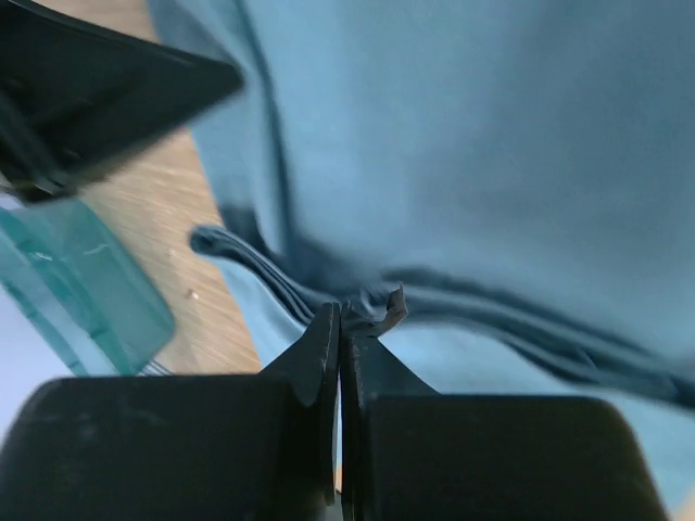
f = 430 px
The depth of the spot at (573, 259) is 143 mm.
Looking through the camera, the spot at (337, 86) is about 167 mm away.
The distance from the camera to the spot at (265, 255) comes out to 244 mm.
